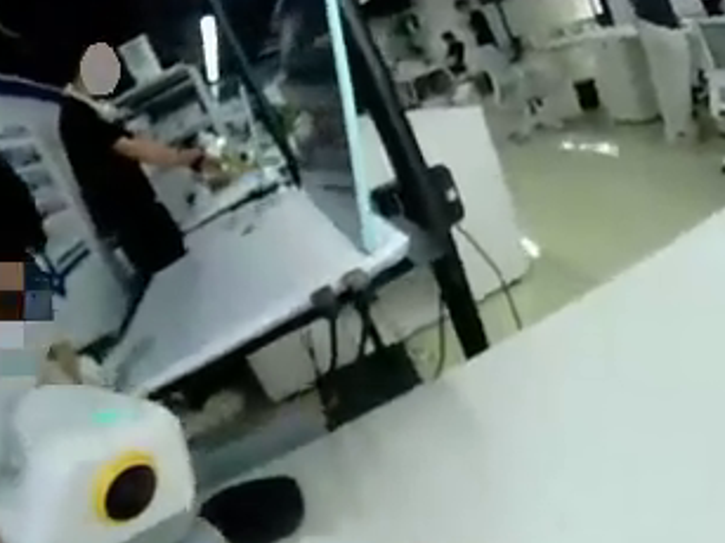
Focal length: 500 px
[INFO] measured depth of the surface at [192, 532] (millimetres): 171
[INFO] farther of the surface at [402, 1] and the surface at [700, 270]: surface at [402, 1]
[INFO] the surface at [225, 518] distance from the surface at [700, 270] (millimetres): 499
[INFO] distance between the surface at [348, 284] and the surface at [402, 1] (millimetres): 5389
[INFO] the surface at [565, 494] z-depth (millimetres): 280
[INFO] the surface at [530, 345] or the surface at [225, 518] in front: surface at [225, 518]
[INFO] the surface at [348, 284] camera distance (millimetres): 339
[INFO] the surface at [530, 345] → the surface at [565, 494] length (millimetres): 176
